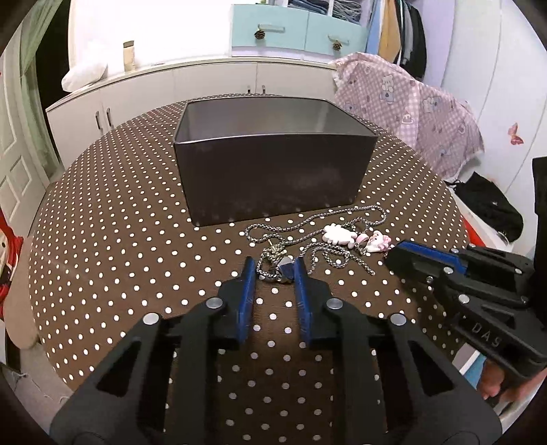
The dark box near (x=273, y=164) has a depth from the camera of 129 millimeters.
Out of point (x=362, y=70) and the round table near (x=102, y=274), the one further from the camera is point (x=362, y=70).
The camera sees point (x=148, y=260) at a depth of 122 millimeters.
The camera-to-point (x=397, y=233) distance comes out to 161 millimeters.
